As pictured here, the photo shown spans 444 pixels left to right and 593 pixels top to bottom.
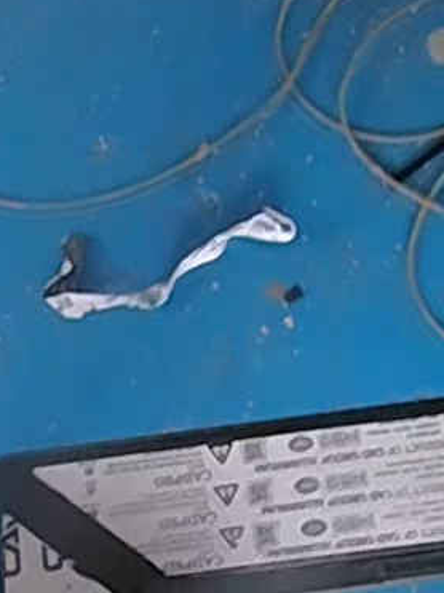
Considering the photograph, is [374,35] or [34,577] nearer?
[34,577]

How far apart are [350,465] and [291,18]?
1.23m

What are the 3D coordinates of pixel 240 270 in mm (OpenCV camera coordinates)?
(27, -39, 1460)

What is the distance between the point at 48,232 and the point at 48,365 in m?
0.21

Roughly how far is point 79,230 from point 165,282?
165 mm

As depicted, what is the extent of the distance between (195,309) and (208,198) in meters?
0.18

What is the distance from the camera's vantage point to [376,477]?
498 millimetres

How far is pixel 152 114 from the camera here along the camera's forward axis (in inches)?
61.66

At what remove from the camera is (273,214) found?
1.46 meters

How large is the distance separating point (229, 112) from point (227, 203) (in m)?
0.17

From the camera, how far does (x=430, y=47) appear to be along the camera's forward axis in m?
1.57

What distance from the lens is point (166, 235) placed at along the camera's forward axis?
1.47m

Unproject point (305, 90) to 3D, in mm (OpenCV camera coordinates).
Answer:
(136, -335, 1561)

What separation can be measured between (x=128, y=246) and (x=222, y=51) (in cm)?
38.4

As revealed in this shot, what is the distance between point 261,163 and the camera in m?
1.52

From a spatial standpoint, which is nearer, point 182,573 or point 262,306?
point 182,573

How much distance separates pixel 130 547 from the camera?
48.8 centimetres

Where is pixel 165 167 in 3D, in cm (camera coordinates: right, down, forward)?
(-9.2, -20.8, 152.6)

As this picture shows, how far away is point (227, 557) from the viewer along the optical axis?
1.596ft

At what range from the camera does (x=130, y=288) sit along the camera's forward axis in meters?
1.45
